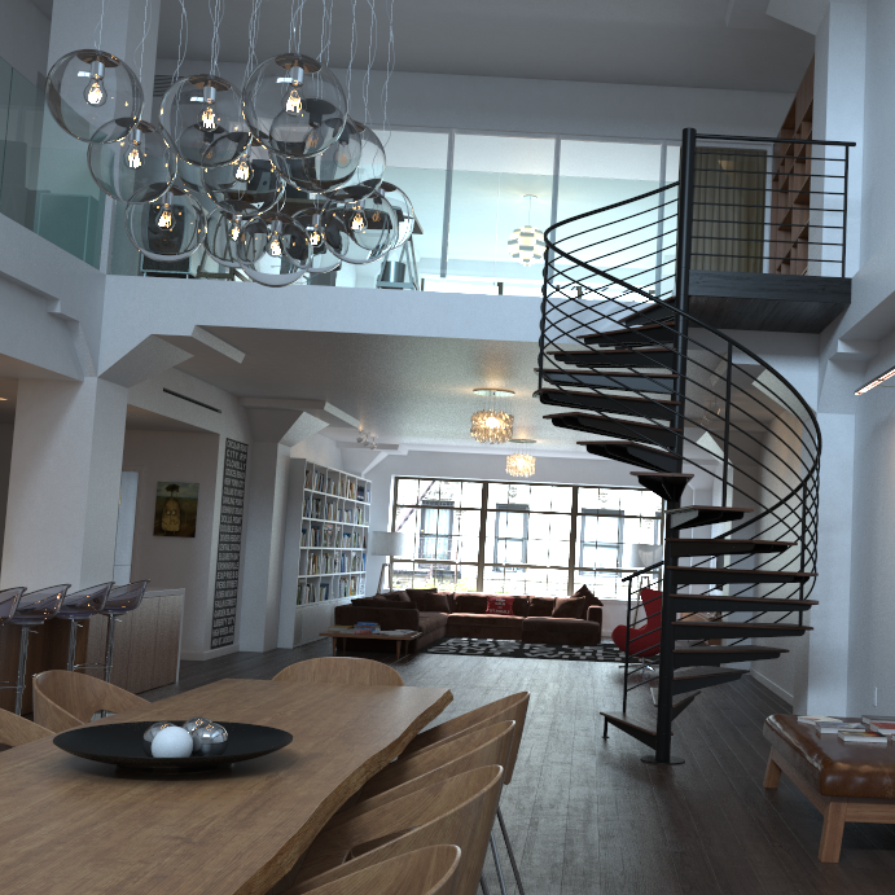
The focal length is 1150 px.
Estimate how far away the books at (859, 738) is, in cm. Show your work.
Endpoints: (838, 736), (887, 739)
Physical size: about 25.8 cm
Size in pixels = sqrt((887 - 838)^2 + (739 - 736)^2) = 49 px
Depth = focal length * physical size / size in pixels = 1150 * 25.8 / 49 = 605.5 cm
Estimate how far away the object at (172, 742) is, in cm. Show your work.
Endpoints: (151, 742), (193, 742)
Physical size: about 10.6 cm
Size in pixels = 193 - 151 = 42 px
Depth = focal length * physical size / size in pixels = 1150 * 10.6 / 42 = 290.2 cm
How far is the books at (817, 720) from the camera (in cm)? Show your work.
Endpoints: (797, 719), (842, 721)
Physical size: about 26.0 cm
Size in pixels = sqrt((842 - 797)^2 + (721 - 719)^2) = 45 px
Depth = focal length * physical size / size in pixels = 1150 * 26.0 / 45 = 664.4 cm
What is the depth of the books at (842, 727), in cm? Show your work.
Endpoints: (814, 728), (865, 728)
Physical size: about 27.7 cm
Size in pixels = 865 - 814 = 51 px
Depth = focal length * physical size / size in pixels = 1150 * 27.7 / 51 = 624.6 cm
